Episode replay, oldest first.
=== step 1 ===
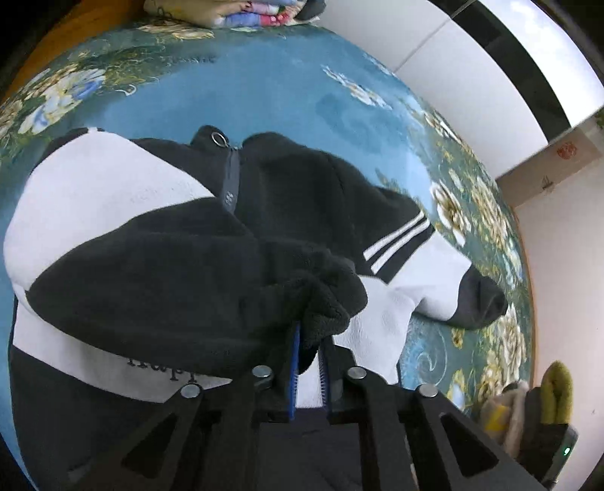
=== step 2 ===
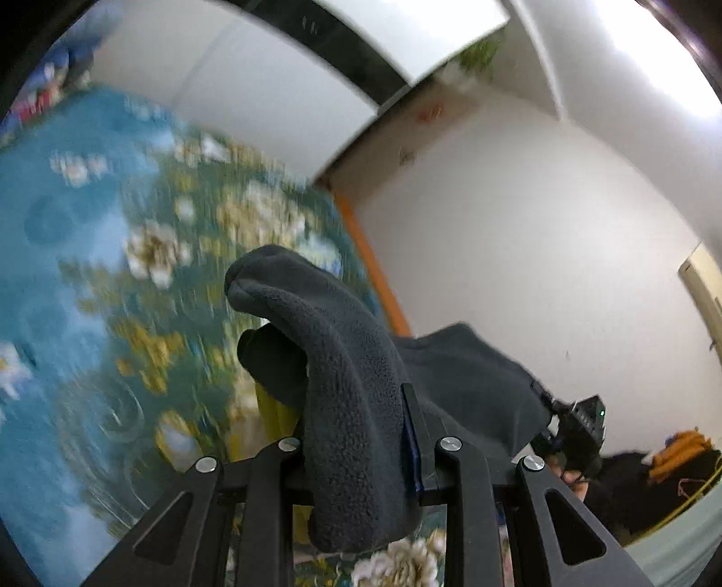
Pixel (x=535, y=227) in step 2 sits 169.5 cm from the camera.
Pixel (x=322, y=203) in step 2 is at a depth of 120.8 cm.
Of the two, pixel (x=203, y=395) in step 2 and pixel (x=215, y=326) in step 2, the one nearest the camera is pixel (x=203, y=395) in step 2.
